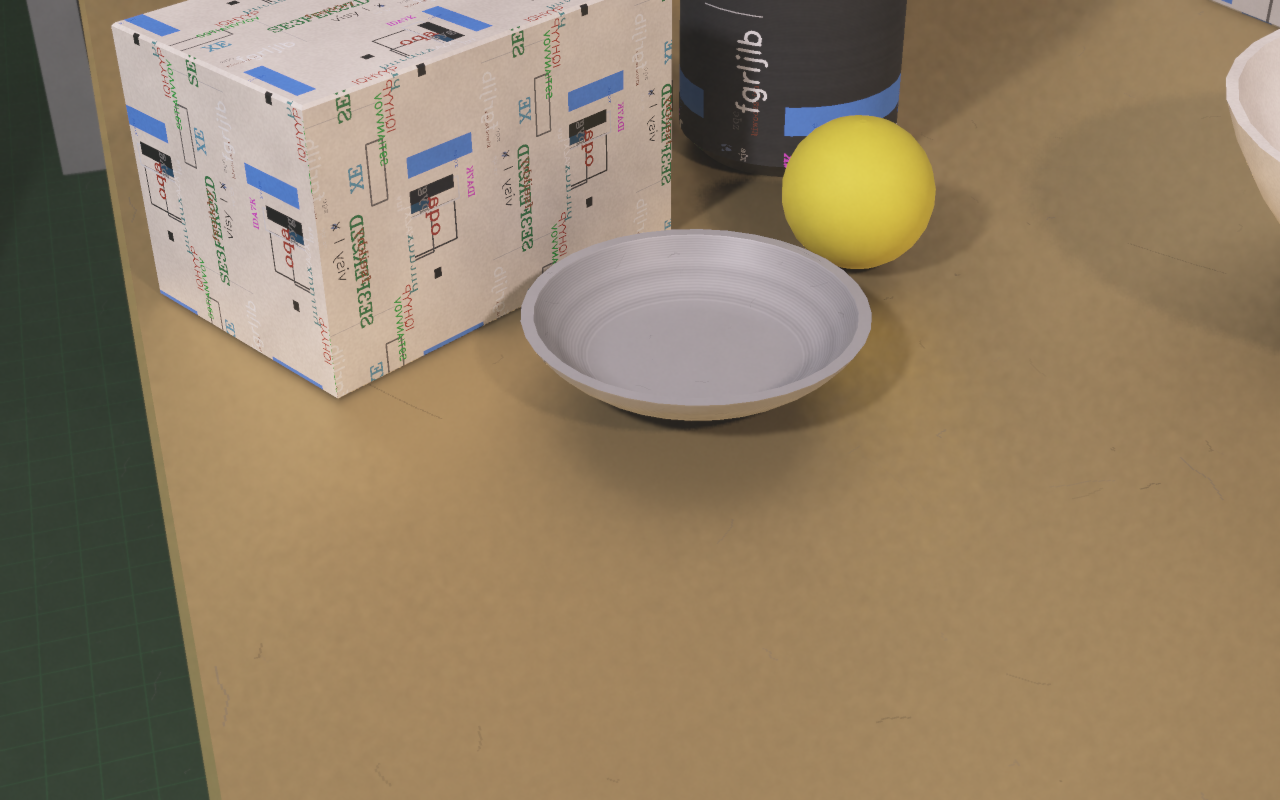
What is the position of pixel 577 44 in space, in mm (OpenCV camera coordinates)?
(-15, -86, 410)

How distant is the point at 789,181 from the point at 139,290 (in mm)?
171

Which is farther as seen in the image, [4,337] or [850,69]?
[4,337]

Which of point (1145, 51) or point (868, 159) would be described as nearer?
point (868, 159)

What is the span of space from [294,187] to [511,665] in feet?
0.397

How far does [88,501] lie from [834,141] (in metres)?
1.390

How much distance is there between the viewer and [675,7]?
2.015ft

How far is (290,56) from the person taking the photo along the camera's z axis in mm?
379

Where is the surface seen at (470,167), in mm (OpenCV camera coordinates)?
(-40, -55, 399)

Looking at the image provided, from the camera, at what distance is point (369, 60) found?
0.377 m

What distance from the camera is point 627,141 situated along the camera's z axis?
437mm

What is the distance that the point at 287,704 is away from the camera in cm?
31.0

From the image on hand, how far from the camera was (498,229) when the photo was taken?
414 mm

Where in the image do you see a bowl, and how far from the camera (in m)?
(696, 322), 0.417 m

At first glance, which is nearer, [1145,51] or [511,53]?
[511,53]

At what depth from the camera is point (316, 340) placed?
391mm

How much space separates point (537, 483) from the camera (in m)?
0.368

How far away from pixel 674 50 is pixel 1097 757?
34.3 cm

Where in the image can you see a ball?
[858,191]
